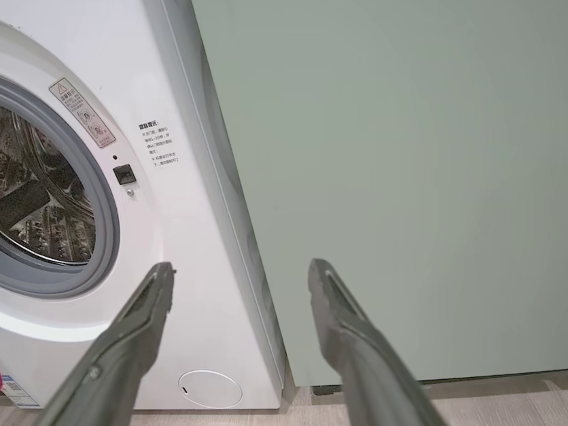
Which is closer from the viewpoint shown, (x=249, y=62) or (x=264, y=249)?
(x=249, y=62)

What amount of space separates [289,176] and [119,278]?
0.988 feet

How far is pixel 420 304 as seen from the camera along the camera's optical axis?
18.28 inches

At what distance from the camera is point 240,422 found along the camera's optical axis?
59.7 centimetres

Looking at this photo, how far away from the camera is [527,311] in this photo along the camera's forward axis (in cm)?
47.1

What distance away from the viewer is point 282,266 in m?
0.43

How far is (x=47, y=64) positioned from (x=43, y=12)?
0.05 m

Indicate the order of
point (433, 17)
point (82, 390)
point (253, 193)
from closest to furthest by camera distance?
1. point (82, 390)
2. point (433, 17)
3. point (253, 193)

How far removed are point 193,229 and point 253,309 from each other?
6.19 inches

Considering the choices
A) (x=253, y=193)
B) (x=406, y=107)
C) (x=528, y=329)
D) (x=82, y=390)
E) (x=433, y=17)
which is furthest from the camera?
(x=528, y=329)

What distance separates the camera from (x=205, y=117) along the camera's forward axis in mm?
356

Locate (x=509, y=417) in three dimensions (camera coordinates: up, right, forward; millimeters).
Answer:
(-320, 352, 555)

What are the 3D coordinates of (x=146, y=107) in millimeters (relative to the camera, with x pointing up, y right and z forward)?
(108, -141, 328)

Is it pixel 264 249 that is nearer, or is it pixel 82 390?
pixel 82 390

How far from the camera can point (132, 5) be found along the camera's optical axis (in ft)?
0.94

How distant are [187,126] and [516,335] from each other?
1.679 feet

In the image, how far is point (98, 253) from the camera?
1.455ft

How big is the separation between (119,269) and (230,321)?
0.18 metres

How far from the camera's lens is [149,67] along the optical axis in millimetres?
311

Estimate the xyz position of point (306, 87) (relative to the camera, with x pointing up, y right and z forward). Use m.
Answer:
(0.122, 0.021, 0.333)

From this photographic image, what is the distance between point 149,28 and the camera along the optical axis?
0.30 meters

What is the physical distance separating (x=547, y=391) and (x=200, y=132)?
2.234 feet

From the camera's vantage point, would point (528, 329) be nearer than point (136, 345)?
No
